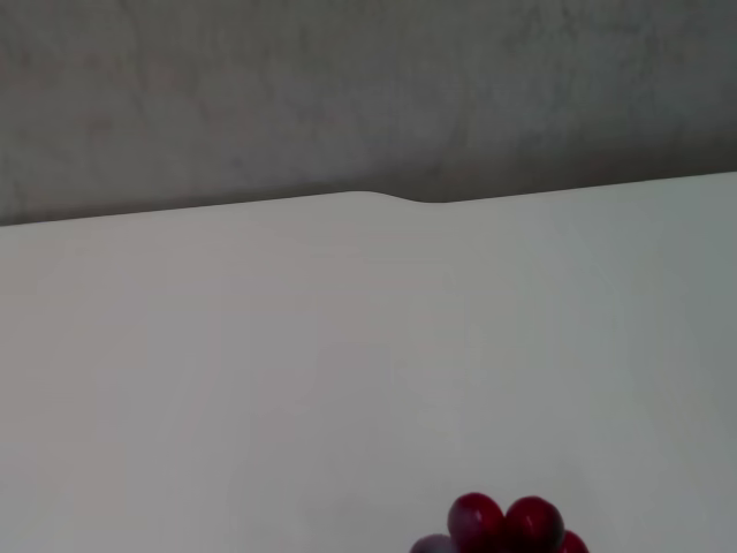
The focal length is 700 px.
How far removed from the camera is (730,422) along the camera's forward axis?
0.343m

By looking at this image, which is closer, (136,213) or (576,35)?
(576,35)

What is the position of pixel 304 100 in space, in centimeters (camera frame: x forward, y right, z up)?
(45.3, -3.6, 11.5)

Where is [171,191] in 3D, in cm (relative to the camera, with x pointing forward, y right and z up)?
(48.4, -13.0, 6.0)

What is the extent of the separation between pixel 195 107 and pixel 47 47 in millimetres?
88

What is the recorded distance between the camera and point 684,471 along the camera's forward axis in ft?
1.059

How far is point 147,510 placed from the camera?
12.43 inches

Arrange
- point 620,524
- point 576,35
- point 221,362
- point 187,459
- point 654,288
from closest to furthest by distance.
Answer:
point 620,524 < point 187,459 < point 221,362 < point 654,288 < point 576,35

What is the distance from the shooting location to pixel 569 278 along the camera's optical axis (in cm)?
42.1

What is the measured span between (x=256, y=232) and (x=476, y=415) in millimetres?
196

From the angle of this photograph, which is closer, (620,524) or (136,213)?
(620,524)

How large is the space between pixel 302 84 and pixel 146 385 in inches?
8.20

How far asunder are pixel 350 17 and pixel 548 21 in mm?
124

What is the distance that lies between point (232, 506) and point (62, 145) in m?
0.263

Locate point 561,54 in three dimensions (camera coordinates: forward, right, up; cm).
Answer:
(45.6, 12.9, 14.5)

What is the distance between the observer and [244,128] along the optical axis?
45.9 cm

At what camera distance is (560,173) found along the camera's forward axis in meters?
0.521

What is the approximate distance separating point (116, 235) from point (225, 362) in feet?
0.466

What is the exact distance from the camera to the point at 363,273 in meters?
0.429

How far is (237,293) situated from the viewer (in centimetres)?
42.0

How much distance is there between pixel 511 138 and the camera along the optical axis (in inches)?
19.48

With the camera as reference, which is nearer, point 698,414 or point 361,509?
point 361,509

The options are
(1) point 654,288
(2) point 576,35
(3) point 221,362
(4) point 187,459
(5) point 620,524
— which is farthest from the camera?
(2) point 576,35
